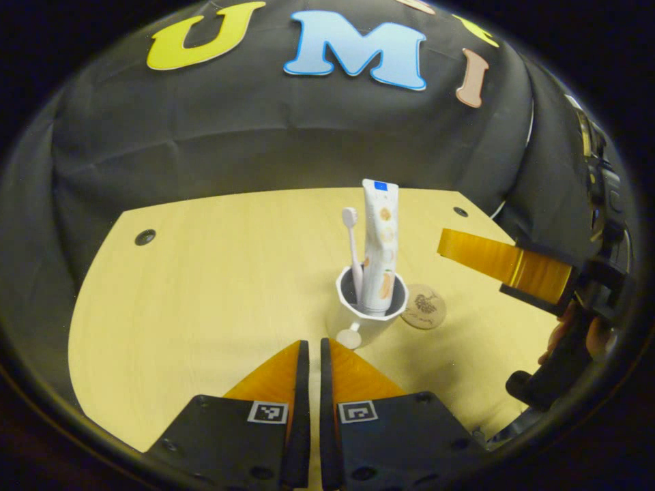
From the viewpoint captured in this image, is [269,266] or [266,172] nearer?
[269,266]

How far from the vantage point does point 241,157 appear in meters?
0.538

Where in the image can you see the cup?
(369, 315)

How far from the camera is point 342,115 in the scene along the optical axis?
1.640 ft

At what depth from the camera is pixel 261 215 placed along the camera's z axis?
48.1 centimetres

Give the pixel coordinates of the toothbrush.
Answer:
(352, 243)

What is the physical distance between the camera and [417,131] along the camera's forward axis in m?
0.548

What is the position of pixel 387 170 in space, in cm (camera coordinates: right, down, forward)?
(19.8, -27.6, 65.1)

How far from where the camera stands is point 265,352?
9.64 inches

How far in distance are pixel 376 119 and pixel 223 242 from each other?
1.810ft

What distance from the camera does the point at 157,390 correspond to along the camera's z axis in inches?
6.29

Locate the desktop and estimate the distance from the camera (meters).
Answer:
(200, 307), 0.278 meters

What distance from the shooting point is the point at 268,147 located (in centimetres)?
53.6

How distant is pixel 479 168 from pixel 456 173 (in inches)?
5.63

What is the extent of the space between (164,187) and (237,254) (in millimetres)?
446

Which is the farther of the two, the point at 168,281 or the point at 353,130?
the point at 353,130

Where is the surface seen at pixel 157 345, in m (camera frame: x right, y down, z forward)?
(-0.246, 0.167, 0.215)

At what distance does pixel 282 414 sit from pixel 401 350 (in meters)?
0.265

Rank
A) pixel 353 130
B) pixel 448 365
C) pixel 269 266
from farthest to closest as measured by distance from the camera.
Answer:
pixel 353 130, pixel 269 266, pixel 448 365

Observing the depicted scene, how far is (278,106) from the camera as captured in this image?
1.496 ft
